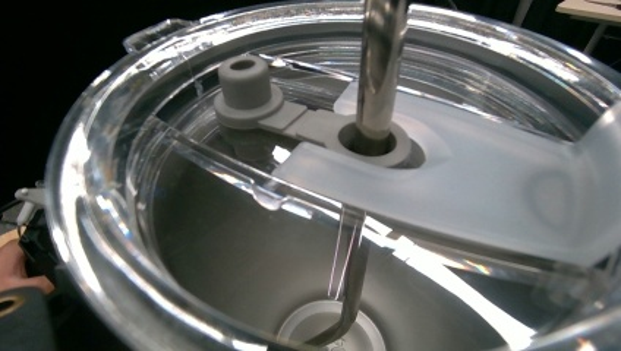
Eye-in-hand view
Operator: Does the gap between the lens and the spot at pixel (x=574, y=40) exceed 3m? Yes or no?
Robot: no
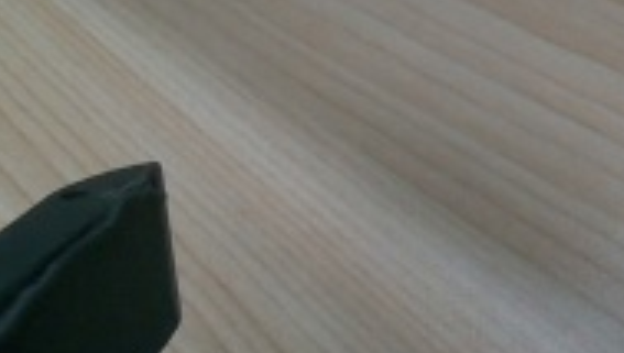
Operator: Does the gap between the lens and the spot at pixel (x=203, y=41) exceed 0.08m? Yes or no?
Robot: yes
